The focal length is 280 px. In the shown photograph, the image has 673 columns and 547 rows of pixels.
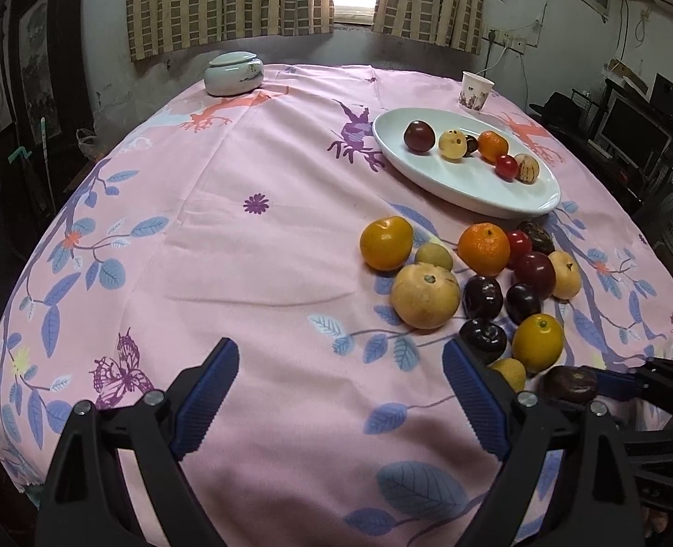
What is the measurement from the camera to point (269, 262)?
21.2 cm

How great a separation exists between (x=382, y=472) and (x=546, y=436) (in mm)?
88

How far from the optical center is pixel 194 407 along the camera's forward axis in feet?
0.23

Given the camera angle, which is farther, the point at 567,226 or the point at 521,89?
the point at 521,89

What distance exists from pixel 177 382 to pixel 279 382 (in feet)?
0.28

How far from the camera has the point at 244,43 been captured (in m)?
0.86

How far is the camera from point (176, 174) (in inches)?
11.12

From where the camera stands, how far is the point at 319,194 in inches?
10.51

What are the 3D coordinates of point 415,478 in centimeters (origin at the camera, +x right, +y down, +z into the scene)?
(3.8, 10.2, 10.9)

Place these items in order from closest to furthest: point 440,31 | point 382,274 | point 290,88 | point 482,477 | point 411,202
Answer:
point 482,477, point 382,274, point 411,202, point 290,88, point 440,31

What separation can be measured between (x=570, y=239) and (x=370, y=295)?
271 mm

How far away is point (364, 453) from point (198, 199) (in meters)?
0.26

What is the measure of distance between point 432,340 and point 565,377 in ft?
0.33

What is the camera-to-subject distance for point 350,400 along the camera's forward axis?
0.15 metres

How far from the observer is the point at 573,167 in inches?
14.36

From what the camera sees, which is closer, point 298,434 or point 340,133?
point 298,434

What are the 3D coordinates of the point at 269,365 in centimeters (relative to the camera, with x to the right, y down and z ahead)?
(-4.0, 5.6, 16.1)

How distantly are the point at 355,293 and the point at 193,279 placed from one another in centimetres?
12.2

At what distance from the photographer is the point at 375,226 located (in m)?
0.20

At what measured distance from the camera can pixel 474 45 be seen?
778mm

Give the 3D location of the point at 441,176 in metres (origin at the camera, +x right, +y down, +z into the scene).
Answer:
(0.119, -0.109, 0.292)

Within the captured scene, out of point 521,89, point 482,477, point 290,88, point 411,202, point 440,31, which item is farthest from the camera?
point 521,89

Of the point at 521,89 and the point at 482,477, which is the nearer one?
the point at 482,477
